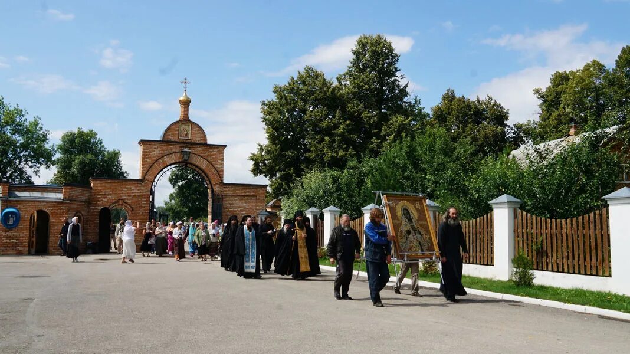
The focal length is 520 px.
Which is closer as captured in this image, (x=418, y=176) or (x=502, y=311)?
(x=502, y=311)

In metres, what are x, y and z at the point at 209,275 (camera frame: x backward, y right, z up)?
(-15.37, -3.10, -2.91)

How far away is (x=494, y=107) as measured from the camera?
43.9 m

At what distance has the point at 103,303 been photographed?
9.18m

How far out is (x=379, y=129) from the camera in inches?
1318

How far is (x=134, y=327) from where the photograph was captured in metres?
7.01

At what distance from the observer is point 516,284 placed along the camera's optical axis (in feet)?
39.3

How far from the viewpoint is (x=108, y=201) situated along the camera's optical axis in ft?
92.1

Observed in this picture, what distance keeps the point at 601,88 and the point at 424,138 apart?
16894mm

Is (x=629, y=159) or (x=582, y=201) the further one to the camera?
(x=629, y=159)

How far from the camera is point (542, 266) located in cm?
1238

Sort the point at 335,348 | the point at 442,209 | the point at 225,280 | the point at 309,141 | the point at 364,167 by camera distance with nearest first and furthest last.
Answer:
1. the point at 335,348
2. the point at 225,280
3. the point at 442,209
4. the point at 364,167
5. the point at 309,141

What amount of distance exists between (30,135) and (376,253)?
56.3 metres

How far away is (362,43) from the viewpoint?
117 ft

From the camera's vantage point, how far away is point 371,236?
391 inches

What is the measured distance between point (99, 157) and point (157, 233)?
43.7 meters

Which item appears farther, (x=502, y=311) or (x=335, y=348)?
(x=502, y=311)

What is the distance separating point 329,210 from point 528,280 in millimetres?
11332

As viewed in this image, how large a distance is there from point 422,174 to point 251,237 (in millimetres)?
12808

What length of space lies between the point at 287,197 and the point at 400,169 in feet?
31.3

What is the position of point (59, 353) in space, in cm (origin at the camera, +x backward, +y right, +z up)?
(-559, -274, -189)

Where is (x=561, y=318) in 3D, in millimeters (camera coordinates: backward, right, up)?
(-8453, 3994, -2295)

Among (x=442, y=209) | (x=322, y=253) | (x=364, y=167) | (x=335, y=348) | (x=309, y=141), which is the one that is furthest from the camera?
(x=309, y=141)
